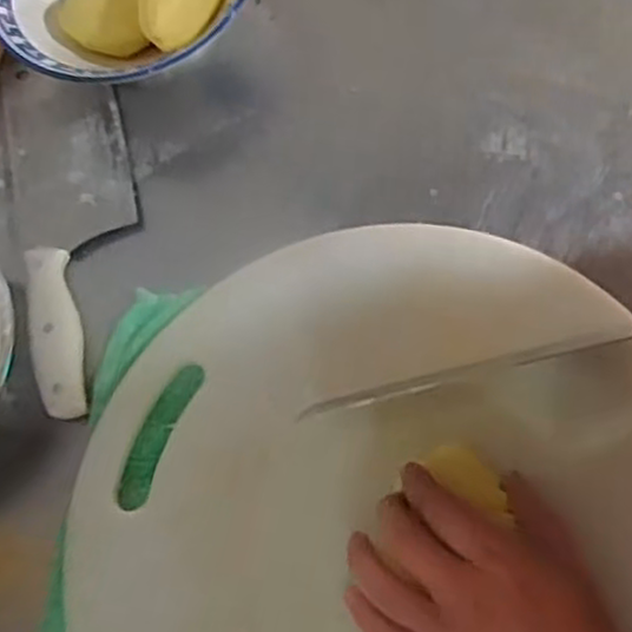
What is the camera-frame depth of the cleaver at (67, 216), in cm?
57.6
